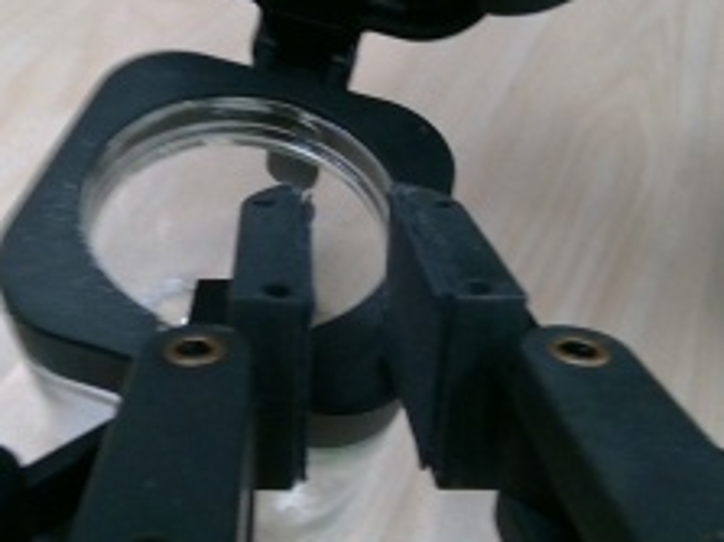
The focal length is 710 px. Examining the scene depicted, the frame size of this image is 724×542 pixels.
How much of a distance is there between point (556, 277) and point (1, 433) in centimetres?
17.5

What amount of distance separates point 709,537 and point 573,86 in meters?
0.28

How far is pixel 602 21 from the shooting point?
0.34 m

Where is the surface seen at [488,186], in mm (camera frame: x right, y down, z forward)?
(45, -31, 261)

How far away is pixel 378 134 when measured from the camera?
0.14 metres

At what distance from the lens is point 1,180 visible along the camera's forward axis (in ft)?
0.72

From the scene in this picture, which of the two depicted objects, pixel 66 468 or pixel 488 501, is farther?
pixel 488 501

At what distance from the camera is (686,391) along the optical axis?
224 millimetres

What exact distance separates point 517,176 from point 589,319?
2.47 inches

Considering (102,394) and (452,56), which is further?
(452,56)

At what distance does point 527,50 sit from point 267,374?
275 mm

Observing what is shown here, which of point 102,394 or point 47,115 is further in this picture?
point 47,115

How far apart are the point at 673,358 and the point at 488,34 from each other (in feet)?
0.55

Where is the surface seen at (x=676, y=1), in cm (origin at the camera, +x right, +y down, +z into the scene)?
(15.9, -13.8, 36.8)

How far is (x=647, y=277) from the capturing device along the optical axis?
9.81 inches

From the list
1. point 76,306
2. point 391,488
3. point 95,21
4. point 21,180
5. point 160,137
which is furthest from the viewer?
point 95,21

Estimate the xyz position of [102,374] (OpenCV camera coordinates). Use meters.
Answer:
(-0.038, 0.015, 0.100)

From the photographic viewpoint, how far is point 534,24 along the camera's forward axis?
1.088ft

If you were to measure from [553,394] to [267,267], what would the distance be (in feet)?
0.12

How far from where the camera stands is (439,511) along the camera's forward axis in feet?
0.61

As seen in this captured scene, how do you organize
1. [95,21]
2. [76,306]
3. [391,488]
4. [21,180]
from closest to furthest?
[76,306]
[391,488]
[21,180]
[95,21]

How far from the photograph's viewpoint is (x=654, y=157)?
289 millimetres

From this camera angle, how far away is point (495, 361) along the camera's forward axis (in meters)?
0.08
